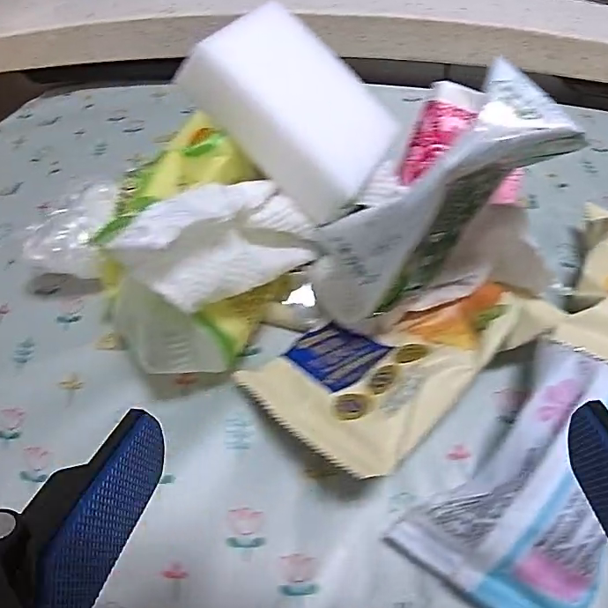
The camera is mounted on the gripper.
<question>Looking at the white foam block, how wide is it in mm? Just the number.</question>
<answer>100</answer>
<question>Quick one: depth of the light-blue wet-wipe pack in mm? Just the number.</question>
<answer>171</answer>
<question>depth from camera for the white foam block
In mm, please. Just the number.</question>
<answer>240</answer>
